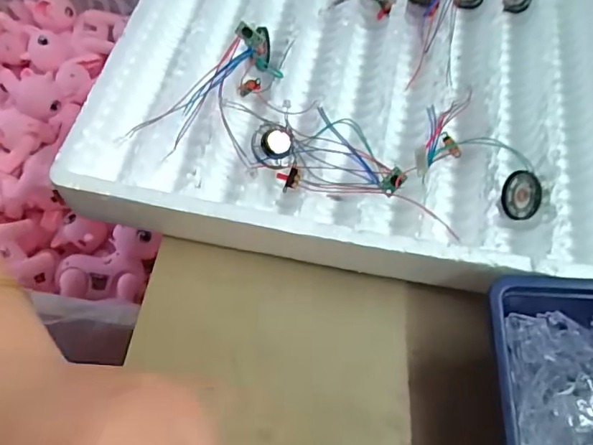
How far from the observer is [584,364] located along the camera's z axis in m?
0.242

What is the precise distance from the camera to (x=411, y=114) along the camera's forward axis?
331 mm

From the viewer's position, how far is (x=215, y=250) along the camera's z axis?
0.295 meters

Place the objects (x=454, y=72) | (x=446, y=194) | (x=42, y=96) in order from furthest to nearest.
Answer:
(x=42, y=96)
(x=454, y=72)
(x=446, y=194)

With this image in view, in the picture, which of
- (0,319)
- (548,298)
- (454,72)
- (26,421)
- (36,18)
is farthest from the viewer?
(36,18)

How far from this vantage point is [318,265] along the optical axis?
290mm

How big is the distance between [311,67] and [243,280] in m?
0.162

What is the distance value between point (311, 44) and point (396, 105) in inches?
3.15

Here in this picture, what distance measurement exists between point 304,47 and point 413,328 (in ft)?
0.659

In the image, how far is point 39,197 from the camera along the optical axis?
2.436ft

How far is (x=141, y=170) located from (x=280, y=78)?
10.1 cm

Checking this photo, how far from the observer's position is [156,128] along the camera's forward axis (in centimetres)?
29.8

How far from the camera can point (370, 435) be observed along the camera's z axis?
0.253 meters

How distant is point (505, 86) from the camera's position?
337mm

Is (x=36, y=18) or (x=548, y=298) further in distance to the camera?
(x=36, y=18)

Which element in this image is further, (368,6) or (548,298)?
(368,6)

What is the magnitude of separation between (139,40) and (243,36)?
0.093 metres

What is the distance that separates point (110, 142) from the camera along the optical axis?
0.309 meters

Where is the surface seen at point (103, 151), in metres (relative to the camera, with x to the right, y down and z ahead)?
(-0.115, -0.042, 0.300)

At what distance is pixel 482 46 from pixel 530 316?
7.53 inches

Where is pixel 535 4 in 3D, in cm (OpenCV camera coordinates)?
(16.9, -15.4, 35.7)

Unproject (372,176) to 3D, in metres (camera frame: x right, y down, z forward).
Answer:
(0.041, -0.025, 0.276)
